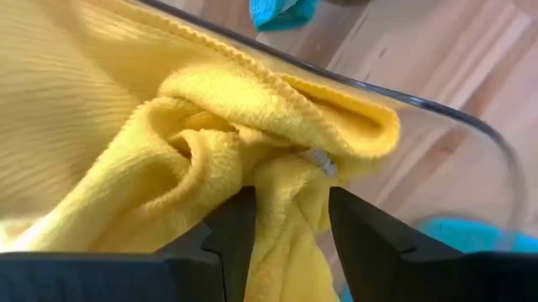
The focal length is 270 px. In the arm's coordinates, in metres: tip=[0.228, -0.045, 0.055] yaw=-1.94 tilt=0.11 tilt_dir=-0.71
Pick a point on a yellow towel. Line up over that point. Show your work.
Yellow towel: pixel (251, 159)
Where the gripper would land: (296, 200)
Offset right in the picture ≈ -0.018 m
Offset up in the picture ≈ 0.017 m
Picture right, in the arm's axes = (cos(yaw), sin(yaw)) = (cos(-1.94), sin(-1.94)) = (-0.361, -0.933)
Picture up, in the arm's axes = (-sin(yaw), cos(yaw)) = (0.933, -0.361)
Move = offset right × picture right + offset up × picture up = -0.018 × (-0.361, -0.933) + 0.017 × (0.933, -0.361) = (0.022, 0.011) m
New position = tip + move = (0.228, -0.045) + (0.022, 0.011) = (0.250, -0.034) m
Distance to move = √(0.022² + 0.011²) = 0.025 m
Lined up to begin with (within 0.02 m)? 0.025 ≥ 0.02, so no
